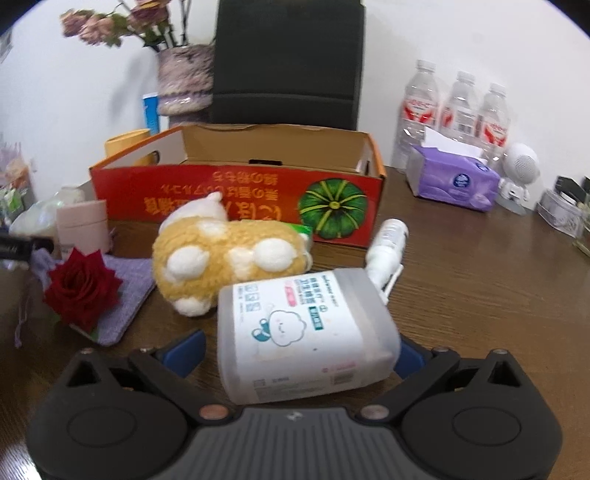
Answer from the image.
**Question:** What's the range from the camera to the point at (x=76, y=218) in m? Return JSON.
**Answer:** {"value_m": 0.185}

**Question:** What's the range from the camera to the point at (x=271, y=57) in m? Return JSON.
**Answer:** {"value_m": 0.349}

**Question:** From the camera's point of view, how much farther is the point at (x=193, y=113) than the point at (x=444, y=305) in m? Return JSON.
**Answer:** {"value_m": 0.269}

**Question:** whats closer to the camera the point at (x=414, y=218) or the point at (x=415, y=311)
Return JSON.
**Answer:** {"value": "point at (x=415, y=311)"}

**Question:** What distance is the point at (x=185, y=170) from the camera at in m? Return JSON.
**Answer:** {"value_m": 0.232}

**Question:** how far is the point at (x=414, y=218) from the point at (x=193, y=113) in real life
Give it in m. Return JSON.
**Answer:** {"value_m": 0.461}

